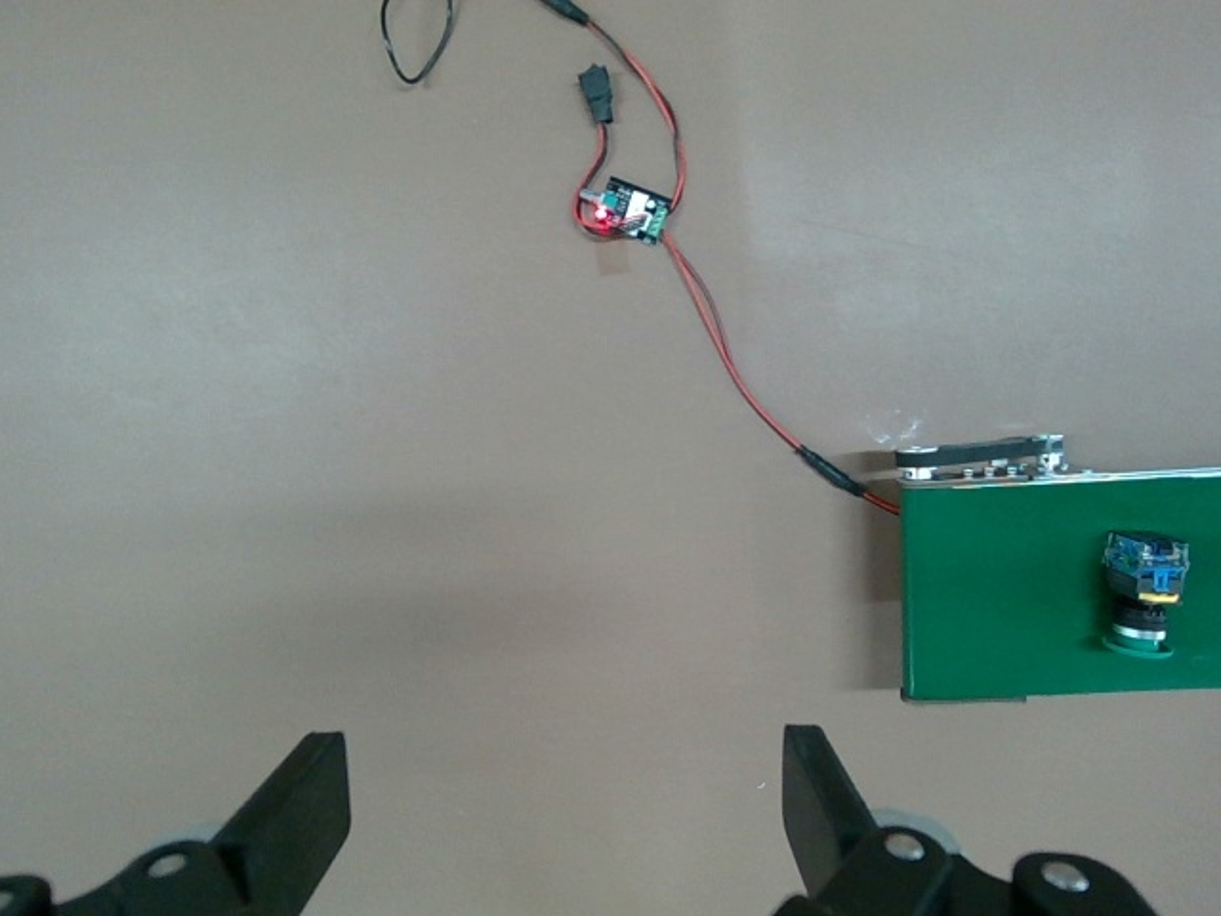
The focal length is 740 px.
<question>Could you tell me the width of the small circuit board at 630,210? Reply in plain English.</question>
<answer>A gripper closing on the small circuit board at 630,210 needs an opening of about 1.4 inches.</answer>
<question>length the small circuit board at 630,210 please
Reply in plain English.</question>
<answer>The true length of the small circuit board at 630,210, not its pixel size, is 2.1 inches.</answer>
<question>Give the depth of the small circuit board at 630,210 relative to the camera. Reply in plain English.</question>
<answer>The small circuit board at 630,210 has a depth from the camera of 21.0 inches.</answer>
